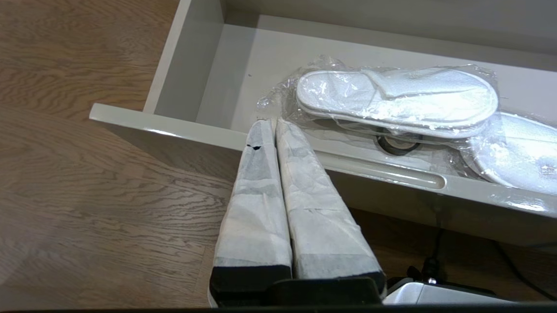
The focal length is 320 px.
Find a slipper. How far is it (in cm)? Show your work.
Pixel: (436, 102)
Edge pixels: (297, 86), (496, 109)
Apparent span = sqrt((496 - 297)**2 + (109 - 86)**2) = 200 px
True span ~ 27.7 cm
Distance from the camera = focal length * true span / apparent span = 320 * 27.7 / 200 = 44.3 cm
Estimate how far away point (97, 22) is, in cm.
112.3
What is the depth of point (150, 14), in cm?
110.8
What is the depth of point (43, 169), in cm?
99.0
